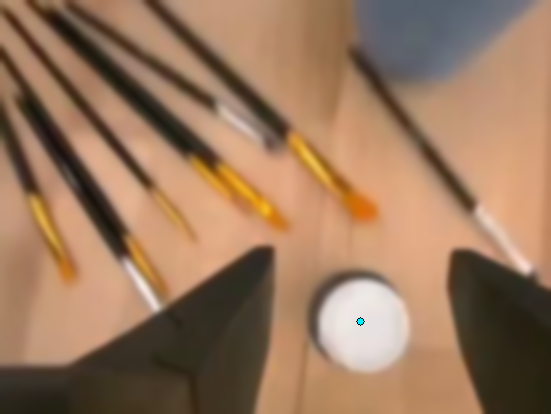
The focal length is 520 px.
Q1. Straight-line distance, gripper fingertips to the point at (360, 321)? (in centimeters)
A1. 4.7 centimeters

